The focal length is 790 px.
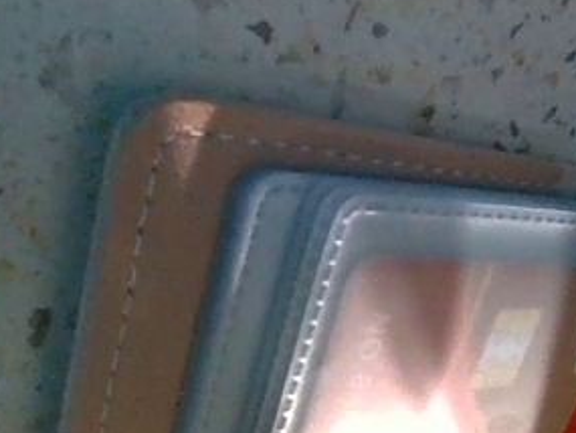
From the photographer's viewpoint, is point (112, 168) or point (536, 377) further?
point (536, 377)

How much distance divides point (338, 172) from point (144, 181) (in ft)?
0.069

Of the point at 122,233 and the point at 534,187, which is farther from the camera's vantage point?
the point at 534,187

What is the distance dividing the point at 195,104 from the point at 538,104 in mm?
47

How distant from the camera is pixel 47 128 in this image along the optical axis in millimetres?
71

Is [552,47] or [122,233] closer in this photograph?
[122,233]

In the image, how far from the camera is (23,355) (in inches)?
3.04

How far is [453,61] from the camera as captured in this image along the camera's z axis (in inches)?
3.54

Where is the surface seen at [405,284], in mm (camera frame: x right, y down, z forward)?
(13, 8, 86)

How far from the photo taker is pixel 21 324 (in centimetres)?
7.6

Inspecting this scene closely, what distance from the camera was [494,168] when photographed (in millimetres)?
93

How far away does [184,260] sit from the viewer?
78 mm

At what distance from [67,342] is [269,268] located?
0.022m

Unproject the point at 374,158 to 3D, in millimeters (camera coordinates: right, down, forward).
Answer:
(9, -6, 84)

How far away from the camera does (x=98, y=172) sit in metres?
0.075

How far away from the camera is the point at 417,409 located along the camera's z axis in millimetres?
94

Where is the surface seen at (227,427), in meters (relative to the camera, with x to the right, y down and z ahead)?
(-0.007, 0.023, 0.085)

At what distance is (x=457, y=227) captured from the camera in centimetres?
8.7

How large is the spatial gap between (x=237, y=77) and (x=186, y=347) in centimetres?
2.8

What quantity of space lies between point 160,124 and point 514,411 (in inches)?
2.52
